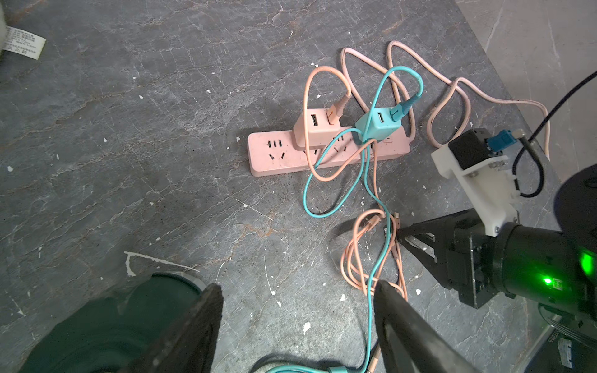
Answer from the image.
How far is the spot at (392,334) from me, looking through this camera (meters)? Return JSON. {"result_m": 0.080}
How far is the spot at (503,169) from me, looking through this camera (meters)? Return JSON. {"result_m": 0.194}
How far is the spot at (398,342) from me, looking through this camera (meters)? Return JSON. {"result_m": 0.076}
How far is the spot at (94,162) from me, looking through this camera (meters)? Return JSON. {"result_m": 0.210}
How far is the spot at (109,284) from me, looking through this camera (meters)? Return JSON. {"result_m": 0.189}
